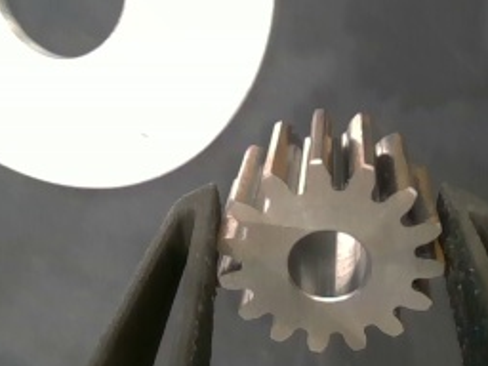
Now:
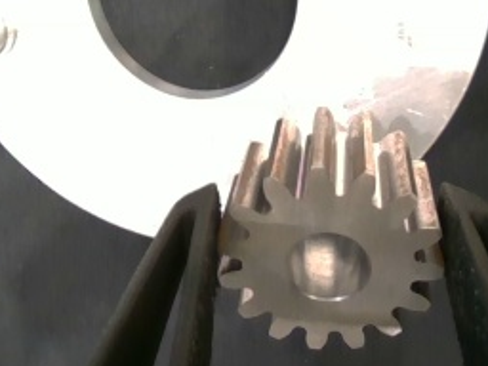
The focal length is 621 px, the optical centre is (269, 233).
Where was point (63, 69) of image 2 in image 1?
out of view
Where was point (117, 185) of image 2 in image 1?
[32, 144]
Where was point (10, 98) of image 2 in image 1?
out of view
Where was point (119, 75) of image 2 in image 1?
[22, 53]
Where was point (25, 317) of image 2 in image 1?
out of view
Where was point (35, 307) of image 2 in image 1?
out of view
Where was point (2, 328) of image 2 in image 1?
out of view
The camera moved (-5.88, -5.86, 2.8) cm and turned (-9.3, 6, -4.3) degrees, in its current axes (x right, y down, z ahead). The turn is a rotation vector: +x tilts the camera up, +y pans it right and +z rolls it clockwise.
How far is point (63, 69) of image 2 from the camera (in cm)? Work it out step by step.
Match in image 1: out of view, so can't triangulate
Estimated depth: about 15.6 cm
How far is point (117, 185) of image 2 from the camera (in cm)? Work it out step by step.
Match in image 1: (32, 144)
Lens distortion: small
Corrected for the turn = (32, 144) rotated by (9.3, -6, 4.3) degrees = (-46, 9)
Shift in y = 9 - 185 = -176 px
Pixels from centre = 9 - 233 = -224 px
Depth = (focal length * move down - pixels from centre * move ahead) / shift = (621 * (-5.86) - (-224) * 2.8) / (-176) = (-3639.06 - (-627.2)) / (-176) = -3011.86 / (-176) = 17.1 cm
